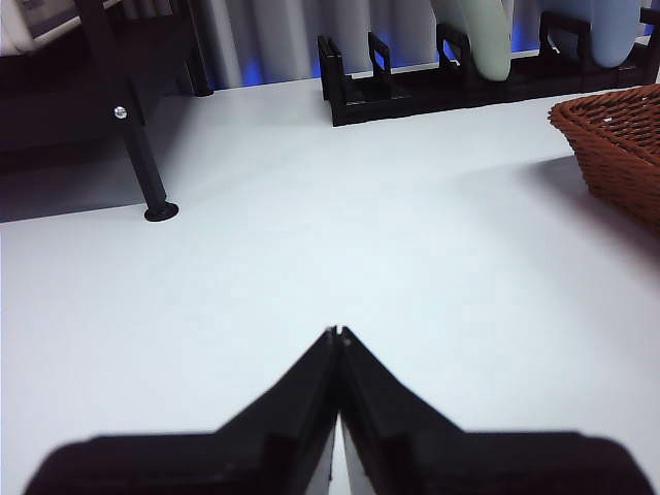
<question>How far back from the lens is the spot at column 55, row 340?</question>
<answer>~0.292 metres</answer>
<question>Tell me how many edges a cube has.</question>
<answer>A cube has 12 edges.</answer>
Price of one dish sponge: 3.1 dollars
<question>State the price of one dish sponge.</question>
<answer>One dish sponge costs 3.1 dollars.</answer>
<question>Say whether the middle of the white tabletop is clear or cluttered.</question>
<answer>The middle of the white tabletop is clear.</answer>
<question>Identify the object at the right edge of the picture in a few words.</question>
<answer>A brown woven basket</answer>
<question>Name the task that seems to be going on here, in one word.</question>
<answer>Tidying</answer>
<question>Please report the distance between the lens and the spot at column 454, row 145.</question>
<answer>~0.488 metres</answer>
